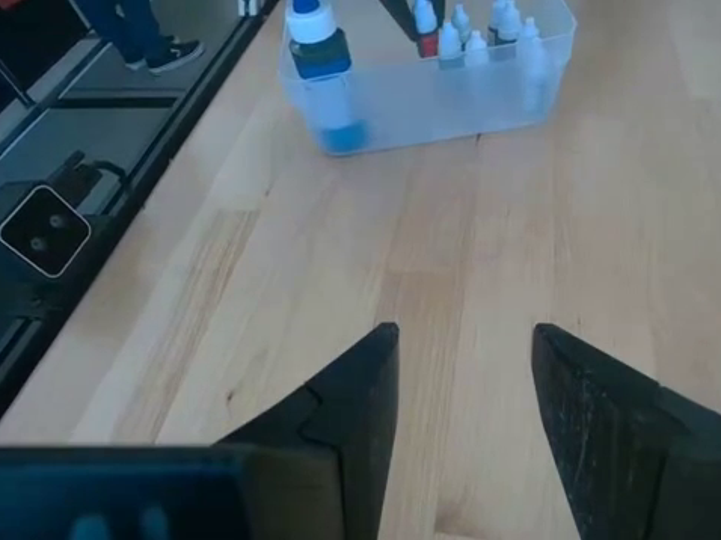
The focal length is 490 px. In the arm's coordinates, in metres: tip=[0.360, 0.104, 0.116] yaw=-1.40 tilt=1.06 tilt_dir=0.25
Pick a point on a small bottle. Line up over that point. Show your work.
Small bottle: pixel (424, 21)
Where the gripper would land: (488, 500)
Gap right in the picture: about -0.021 m
Gap up in the picture: about 0.298 m
Picture right, in the arm's axes = (cos(yaw), sin(yaw)) = (cos(-1.40), sin(-1.40)) = (0.170, -0.985)
Picture up, in the arm's axes = (-sin(yaw), cos(yaw)) = (0.985, 0.170)
Move = gap right * picture right + gap up * picture up = -0.021 * (0.170, -0.985) + 0.298 * (0.985, 0.170) = (0.290, 0.071) m
New position = tip + move = (0.360, 0.104) + (0.290, 0.071) = (0.650, 0.175) m
Length of the move = sqrt(0.290^2 + 0.071^2) = 0.299 m
Already lined up (within 0.02 m)? 0.299 >= 0.02, so no
